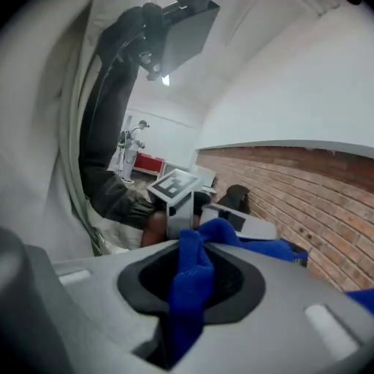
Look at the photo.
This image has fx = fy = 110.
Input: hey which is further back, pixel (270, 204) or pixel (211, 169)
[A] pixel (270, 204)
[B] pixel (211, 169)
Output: [B] pixel (211, 169)
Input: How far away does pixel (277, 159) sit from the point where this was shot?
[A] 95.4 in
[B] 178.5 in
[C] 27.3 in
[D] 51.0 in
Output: [C] 27.3 in
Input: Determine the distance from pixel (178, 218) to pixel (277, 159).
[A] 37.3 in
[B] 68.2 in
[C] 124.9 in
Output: [A] 37.3 in
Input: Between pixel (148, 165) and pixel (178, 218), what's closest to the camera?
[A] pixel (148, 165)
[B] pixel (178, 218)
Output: [B] pixel (178, 218)
